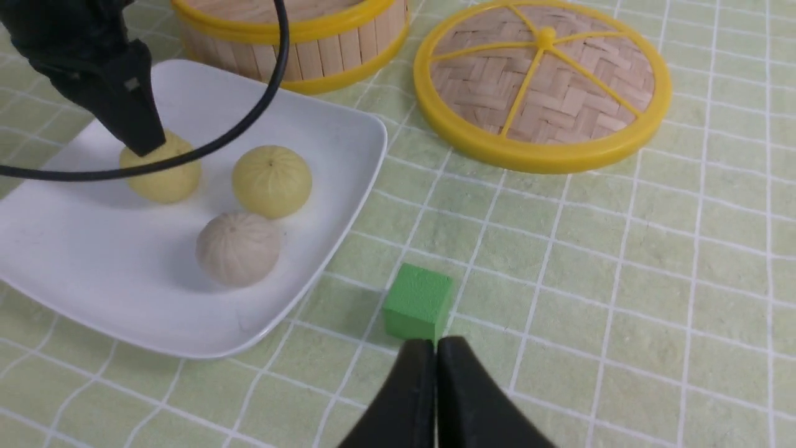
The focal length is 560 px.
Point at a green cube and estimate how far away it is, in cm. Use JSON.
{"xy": [418, 297], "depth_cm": 34.0}
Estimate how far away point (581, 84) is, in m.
0.471
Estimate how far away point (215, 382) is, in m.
0.345
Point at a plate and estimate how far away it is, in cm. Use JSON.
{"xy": [101, 263], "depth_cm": 39.4}
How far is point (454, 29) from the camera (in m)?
0.537
